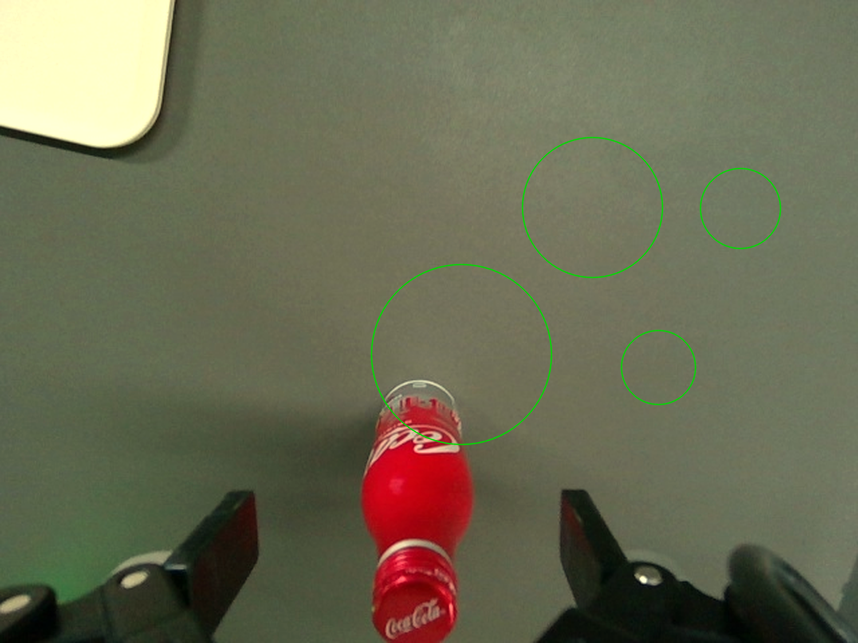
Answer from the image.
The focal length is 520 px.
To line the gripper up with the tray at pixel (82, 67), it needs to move 19.4 centimetres to the left.
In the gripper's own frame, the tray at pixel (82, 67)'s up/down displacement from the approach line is 18.1 centimetres up.
